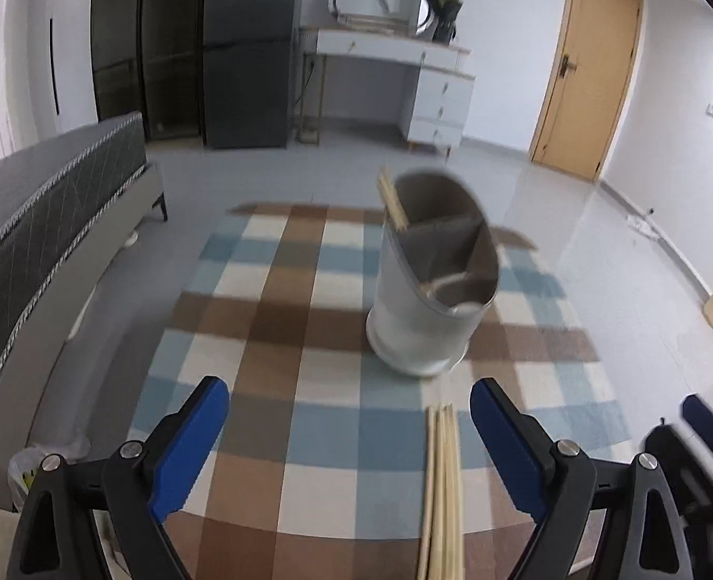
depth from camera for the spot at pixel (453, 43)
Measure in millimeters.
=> 1660 mm
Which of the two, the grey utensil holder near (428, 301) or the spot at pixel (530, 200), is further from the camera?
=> The spot at pixel (530, 200)
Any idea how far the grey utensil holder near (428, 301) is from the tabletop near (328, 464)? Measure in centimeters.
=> 16.2 cm
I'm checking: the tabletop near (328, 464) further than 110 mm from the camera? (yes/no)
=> Yes
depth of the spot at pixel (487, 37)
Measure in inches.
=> 63.4 in
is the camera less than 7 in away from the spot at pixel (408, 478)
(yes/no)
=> No
